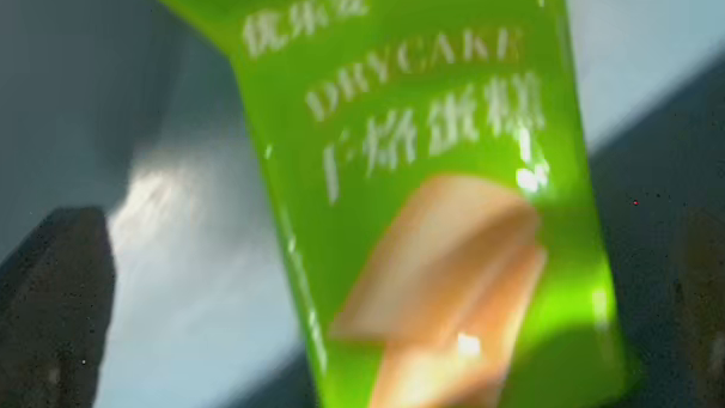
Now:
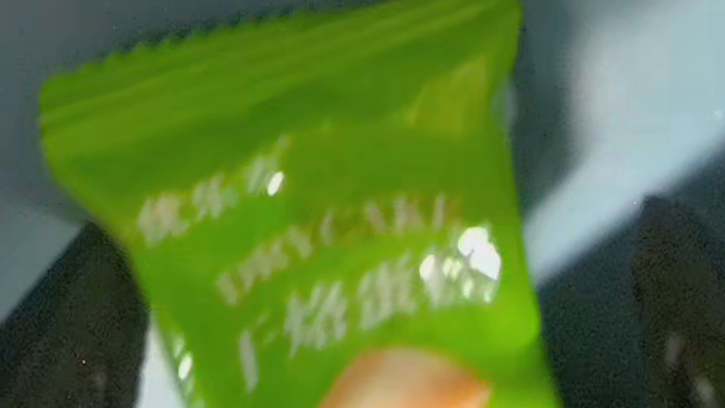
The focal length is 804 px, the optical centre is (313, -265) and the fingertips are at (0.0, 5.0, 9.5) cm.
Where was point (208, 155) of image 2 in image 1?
out of view
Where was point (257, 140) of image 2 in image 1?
out of view
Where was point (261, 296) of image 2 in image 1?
[344, 114]
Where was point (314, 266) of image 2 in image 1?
[390, 90]
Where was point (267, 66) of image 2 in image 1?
out of view
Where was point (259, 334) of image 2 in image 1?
[340, 151]
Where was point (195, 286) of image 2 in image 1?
[287, 101]
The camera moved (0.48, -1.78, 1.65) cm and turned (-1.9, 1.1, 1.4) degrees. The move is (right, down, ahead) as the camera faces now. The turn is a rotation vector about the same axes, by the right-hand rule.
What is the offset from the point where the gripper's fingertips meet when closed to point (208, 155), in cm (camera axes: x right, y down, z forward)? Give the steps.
Match in image 1: out of view, so can't triangulate
Depth by eye ~ 8.3 cm
Right of the camera ~ -1.1 cm
Down from the camera ~ 4.1 cm
From the fingertips = (right, down, depth) - fingertips = (-1.1, 4.1, 8.3) - (0.0, 5.0, 9.5) = (-1.1, -0.9, -1.2) cm
If I closed now, would that point be between the fingertips? maybe
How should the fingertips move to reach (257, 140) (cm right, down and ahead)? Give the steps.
Match in image 1: out of view, so can't triangulate
Depth by eye ~ 8.4 cm
Right of the camera ~ -0.6 cm
Down from the camera ~ 4.0 cm
From the fingertips = (right, down, depth) - fingertips = (-0.6, 4.0, 8.4) - (0.0, 5.0, 9.5) = (-0.6, -1.0, -1.1) cm
If I closed now, would that point be between the fingertips? maybe
